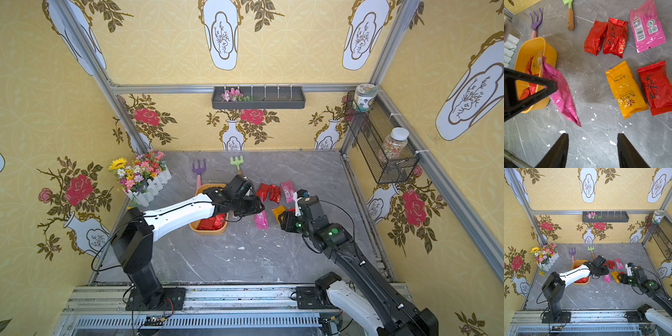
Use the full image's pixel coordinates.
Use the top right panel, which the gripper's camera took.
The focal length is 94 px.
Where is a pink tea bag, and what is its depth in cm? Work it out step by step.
Position in the image: (561, 94)
Edge pixels: (549, 96), (569, 89)
Size in the image = √((569 − 549)² + (96 − 89)²) = 21 px
True size ≈ 3.7 cm
Distance from the camera = focal length × true size / size in the image = 94 × 3.7 / 21 = 16.6 cm
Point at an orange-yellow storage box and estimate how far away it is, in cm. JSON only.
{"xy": [535, 46], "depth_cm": 38.1}
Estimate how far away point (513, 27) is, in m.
0.611
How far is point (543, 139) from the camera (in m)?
0.323
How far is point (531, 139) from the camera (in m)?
0.347
